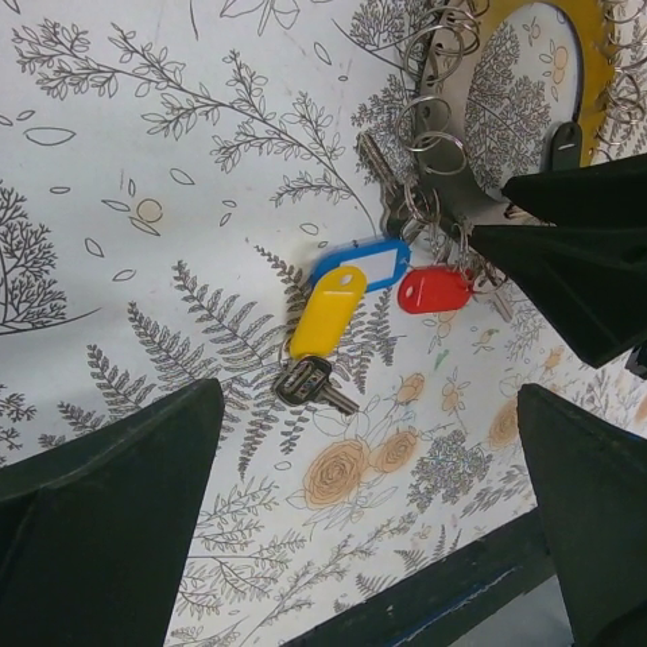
Question: How much distance separates the camera from the red tag @ x=438, y=289? A rough figure will do. Tell me briefly.
Answer: Close to 0.25 metres.

Question: How wide must the gripper open to fit around the red tag @ x=438, y=289? A rough figure will do. Tell me briefly.
Answer: Close to 0.02 metres.

Question: Estimate depth: the black-headed key @ x=303, y=384. A rough figure will do. Tell me briefly.
Answer: Approximately 0.22 metres.

